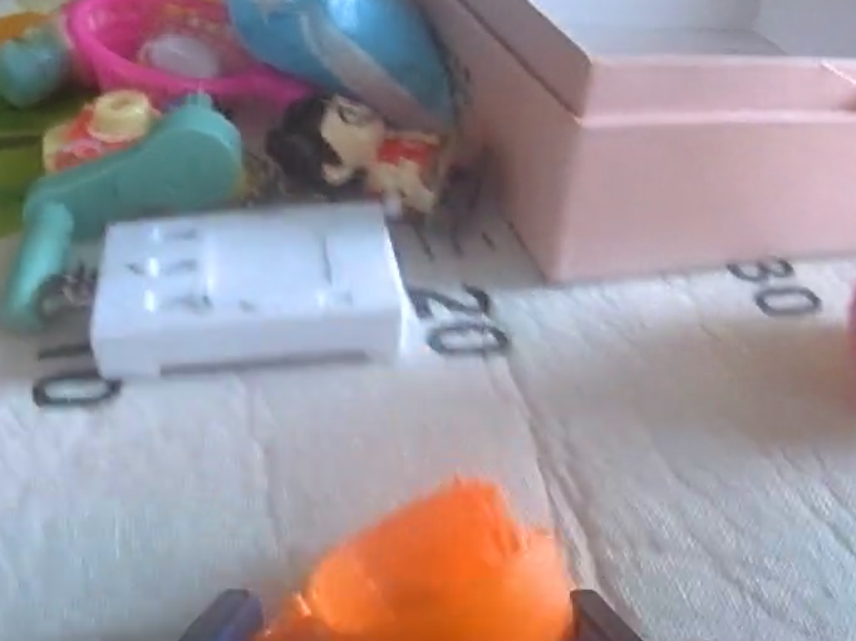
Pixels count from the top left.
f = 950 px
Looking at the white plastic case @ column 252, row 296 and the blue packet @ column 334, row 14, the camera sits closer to the white plastic case.
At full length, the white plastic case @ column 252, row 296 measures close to 0.076 meters.
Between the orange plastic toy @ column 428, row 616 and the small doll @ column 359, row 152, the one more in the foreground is the orange plastic toy.
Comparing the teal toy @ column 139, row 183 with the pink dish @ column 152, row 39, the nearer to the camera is the teal toy.
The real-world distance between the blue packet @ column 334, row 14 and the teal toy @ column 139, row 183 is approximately 0.078 meters.
